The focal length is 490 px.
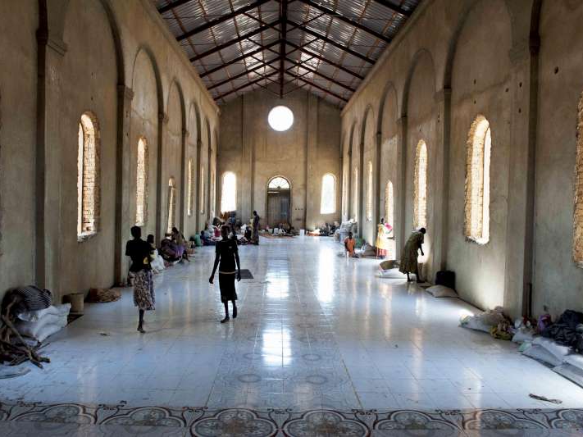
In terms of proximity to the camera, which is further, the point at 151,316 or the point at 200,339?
the point at 151,316

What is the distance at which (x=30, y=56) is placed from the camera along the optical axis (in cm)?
752

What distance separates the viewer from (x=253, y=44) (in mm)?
22157

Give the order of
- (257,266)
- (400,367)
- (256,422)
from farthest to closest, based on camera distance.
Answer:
(257,266) > (400,367) > (256,422)

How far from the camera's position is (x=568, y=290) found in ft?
23.6

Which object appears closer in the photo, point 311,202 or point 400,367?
point 400,367

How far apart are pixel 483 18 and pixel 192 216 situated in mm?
15285

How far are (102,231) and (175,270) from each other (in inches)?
162

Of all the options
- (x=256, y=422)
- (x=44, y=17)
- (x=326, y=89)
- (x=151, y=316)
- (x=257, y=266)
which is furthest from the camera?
(x=326, y=89)

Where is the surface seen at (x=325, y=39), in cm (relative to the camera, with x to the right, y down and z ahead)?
(136, -724, 1992)

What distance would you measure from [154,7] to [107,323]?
9896mm

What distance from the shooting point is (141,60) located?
1402 cm

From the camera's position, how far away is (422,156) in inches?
590

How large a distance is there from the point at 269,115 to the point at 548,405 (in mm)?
28319

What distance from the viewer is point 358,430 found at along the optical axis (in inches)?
184

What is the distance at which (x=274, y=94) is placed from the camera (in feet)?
104

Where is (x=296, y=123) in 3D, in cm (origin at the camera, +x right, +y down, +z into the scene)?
(32, -620, 3207)

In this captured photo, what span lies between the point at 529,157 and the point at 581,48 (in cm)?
184

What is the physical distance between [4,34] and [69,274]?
434 cm

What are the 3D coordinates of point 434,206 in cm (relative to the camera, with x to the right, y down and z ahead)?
(373, -32, 1289)

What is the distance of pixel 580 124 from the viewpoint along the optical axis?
6991 mm

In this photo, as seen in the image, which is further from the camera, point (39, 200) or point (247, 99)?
point (247, 99)

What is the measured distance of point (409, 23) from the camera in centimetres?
1520
